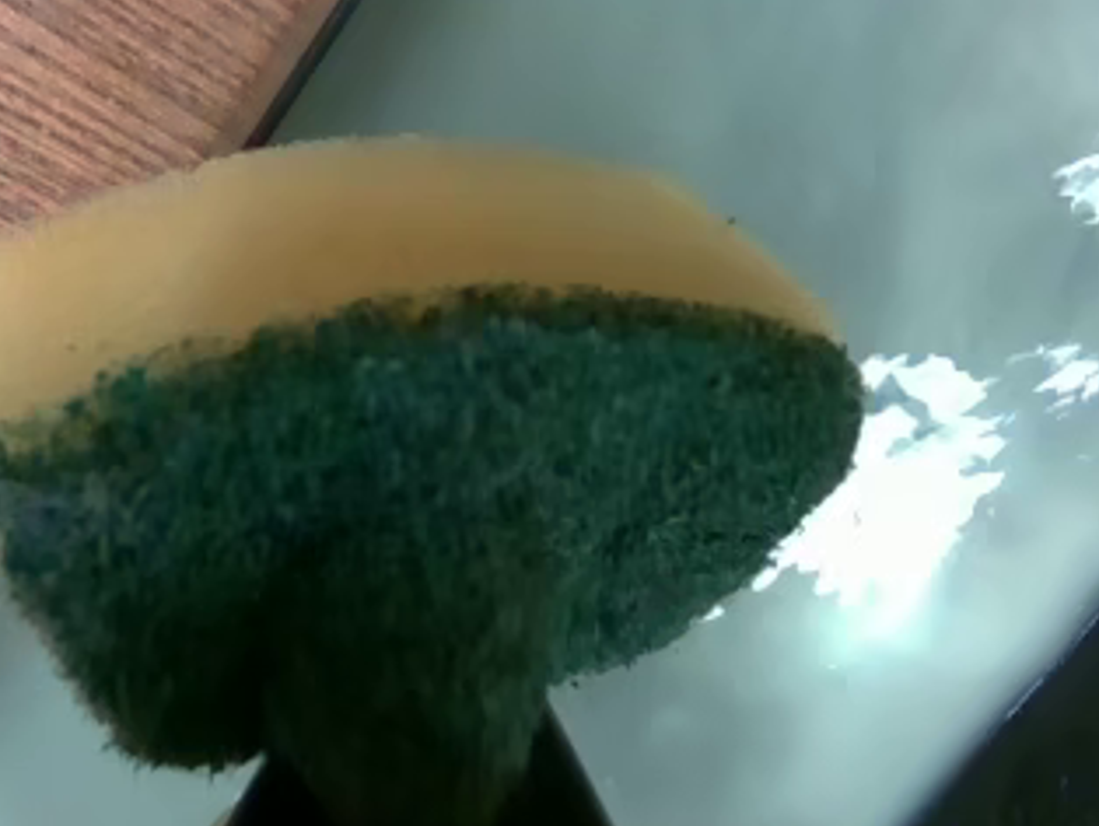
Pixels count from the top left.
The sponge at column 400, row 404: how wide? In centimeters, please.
I'd estimate 5.3 cm.
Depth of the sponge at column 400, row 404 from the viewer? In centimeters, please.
6.8 cm or so.
